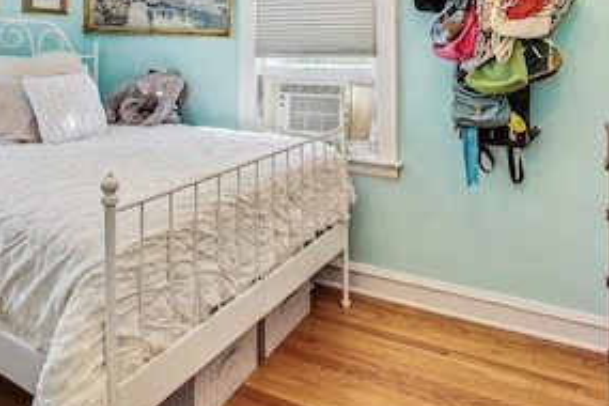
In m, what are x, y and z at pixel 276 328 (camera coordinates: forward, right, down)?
(2.63, -0.14, 0.53)

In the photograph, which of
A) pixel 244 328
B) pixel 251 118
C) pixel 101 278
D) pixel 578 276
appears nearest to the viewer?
pixel 101 278

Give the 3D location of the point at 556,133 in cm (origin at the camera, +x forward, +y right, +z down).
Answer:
(270, 113, -35)

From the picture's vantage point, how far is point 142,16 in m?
3.45

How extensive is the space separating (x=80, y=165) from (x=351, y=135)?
5.03 ft

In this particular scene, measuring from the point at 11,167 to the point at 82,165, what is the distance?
266 mm

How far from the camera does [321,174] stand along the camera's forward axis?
267 centimetres

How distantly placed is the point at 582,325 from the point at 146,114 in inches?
97.6

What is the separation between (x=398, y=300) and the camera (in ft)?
10.3

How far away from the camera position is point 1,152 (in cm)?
227

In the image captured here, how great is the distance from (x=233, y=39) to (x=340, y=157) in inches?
40.7

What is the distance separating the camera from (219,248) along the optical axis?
1.88m

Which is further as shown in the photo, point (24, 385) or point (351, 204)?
point (351, 204)

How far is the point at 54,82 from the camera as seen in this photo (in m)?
2.69

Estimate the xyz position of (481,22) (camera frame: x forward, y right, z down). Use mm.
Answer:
(2460, 768, -807)

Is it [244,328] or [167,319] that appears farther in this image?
[244,328]

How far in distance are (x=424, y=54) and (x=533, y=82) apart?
0.54 meters

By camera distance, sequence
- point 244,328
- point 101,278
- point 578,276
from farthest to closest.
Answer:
1. point 578,276
2. point 244,328
3. point 101,278

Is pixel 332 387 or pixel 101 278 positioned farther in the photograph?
pixel 332 387

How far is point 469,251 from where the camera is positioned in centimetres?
297

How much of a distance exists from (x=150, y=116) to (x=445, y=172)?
5.53 feet

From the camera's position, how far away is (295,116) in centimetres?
325

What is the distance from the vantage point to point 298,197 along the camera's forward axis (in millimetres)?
2455
